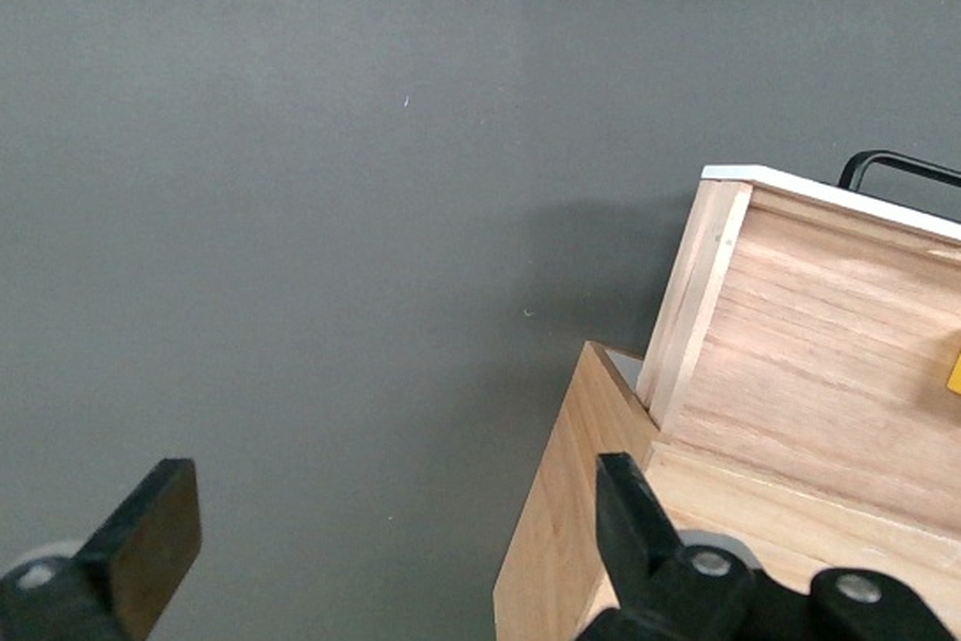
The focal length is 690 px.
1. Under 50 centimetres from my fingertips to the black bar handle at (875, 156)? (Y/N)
Y
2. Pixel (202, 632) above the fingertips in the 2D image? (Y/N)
N
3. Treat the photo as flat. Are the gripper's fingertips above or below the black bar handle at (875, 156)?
below
